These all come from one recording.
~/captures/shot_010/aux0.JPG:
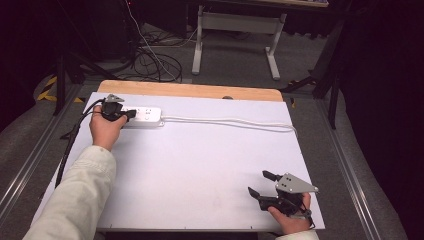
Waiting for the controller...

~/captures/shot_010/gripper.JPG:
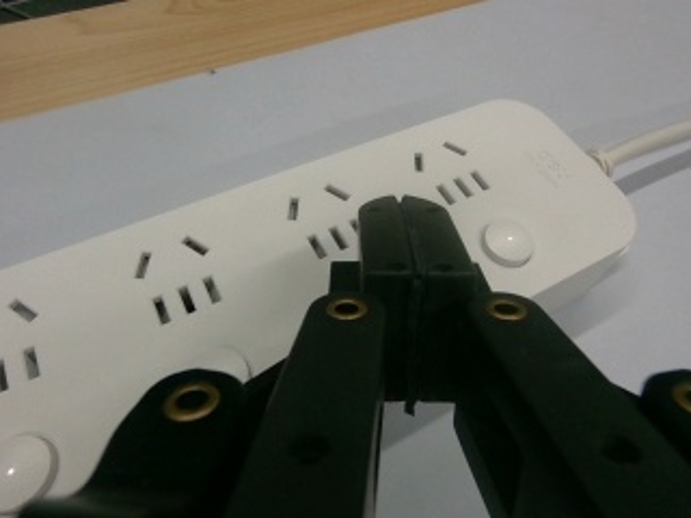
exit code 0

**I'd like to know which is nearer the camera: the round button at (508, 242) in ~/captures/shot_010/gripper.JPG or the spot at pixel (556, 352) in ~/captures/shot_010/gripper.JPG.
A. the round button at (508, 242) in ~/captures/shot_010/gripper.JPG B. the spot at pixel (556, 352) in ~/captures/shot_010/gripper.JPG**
B

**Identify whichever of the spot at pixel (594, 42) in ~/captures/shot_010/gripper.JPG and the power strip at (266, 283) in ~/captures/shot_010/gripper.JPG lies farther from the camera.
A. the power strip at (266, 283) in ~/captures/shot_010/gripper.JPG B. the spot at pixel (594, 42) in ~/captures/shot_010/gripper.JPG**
B

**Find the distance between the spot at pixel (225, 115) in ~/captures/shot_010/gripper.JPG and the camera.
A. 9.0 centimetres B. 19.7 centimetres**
B

